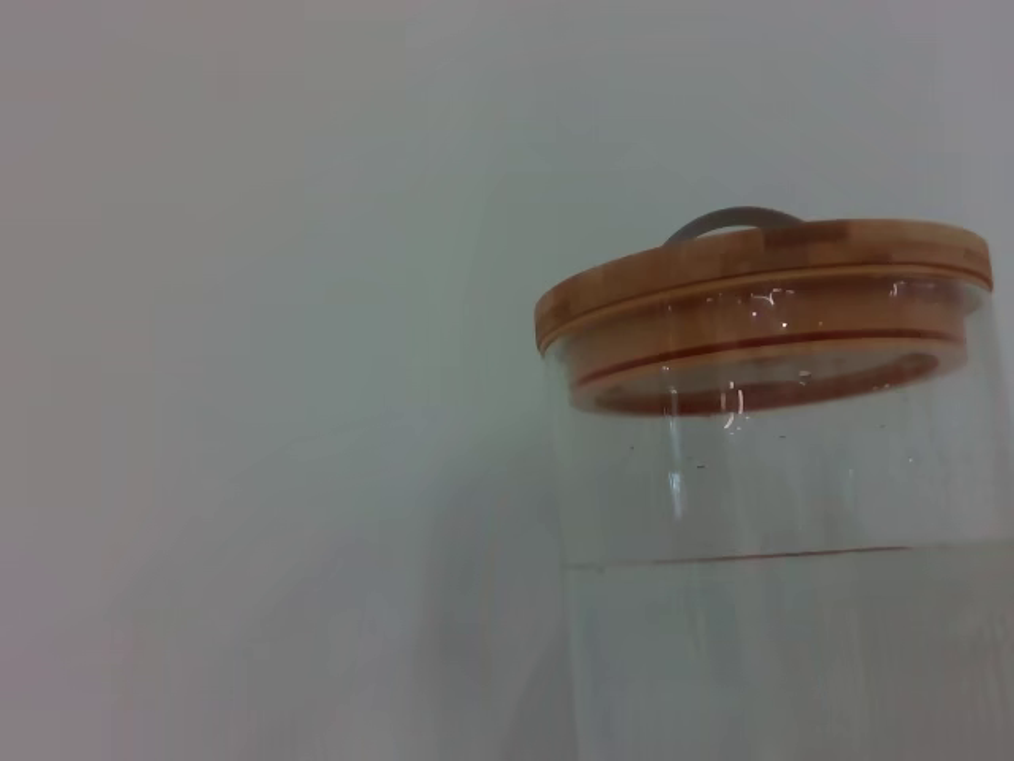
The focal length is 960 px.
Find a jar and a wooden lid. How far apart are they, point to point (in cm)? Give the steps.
Jar: pixel (780, 405), depth ≈ 30.3 cm
Wooden lid: pixel (832, 246), depth ≈ 26.5 cm
Gap across the image ≈ 4.4 cm
Depth gap = 30.3 − 26.5 = 3.8 cm
Total distance = √(gap across the image² + depth gap²) = √(4.4² + 3.8²) = 5.8 cm
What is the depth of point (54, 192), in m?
0.44
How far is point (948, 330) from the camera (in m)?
0.28
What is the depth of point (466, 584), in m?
0.41
